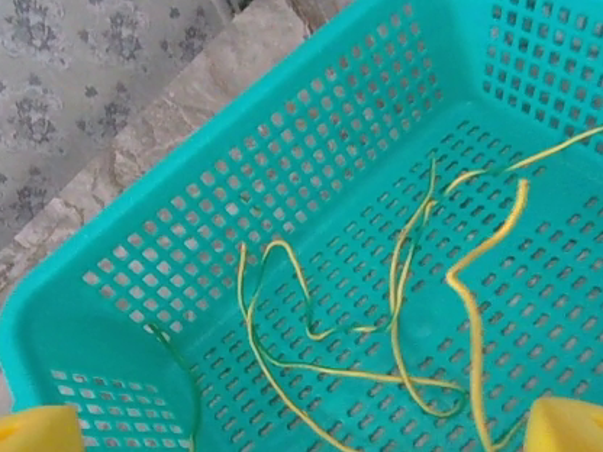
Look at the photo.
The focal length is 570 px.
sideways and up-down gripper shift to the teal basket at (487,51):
right 12.0 centimetres; up 1.4 centimetres
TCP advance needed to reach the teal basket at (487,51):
29.7 centimetres
